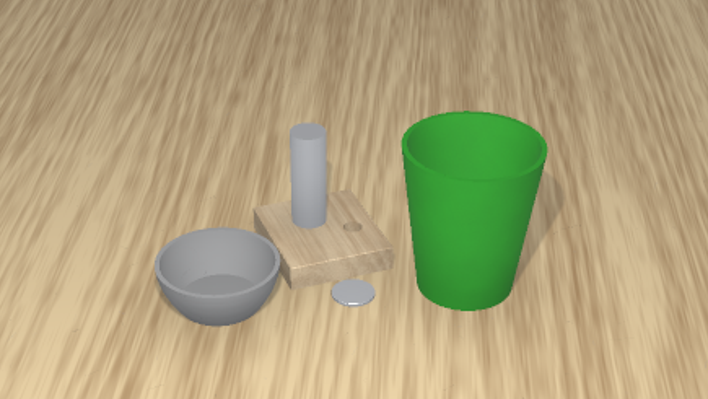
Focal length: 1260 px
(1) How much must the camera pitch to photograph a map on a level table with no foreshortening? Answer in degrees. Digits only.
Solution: 59
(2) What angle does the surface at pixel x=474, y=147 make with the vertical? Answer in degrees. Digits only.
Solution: 8
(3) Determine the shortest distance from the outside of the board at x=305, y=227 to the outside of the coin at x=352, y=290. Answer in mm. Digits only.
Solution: 4
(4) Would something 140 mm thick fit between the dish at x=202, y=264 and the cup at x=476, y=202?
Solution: no
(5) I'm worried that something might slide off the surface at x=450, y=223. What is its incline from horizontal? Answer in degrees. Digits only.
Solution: 82
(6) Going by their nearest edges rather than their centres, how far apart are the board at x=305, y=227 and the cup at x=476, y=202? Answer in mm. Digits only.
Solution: 14
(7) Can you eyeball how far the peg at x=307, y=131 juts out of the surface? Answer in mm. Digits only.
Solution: 59
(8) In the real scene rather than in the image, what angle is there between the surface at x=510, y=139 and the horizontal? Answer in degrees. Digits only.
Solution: 82
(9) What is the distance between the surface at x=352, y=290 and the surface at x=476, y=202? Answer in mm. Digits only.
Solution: 101
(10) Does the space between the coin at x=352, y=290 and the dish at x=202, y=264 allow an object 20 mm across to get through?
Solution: yes
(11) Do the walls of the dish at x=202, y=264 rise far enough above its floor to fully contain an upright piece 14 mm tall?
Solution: yes
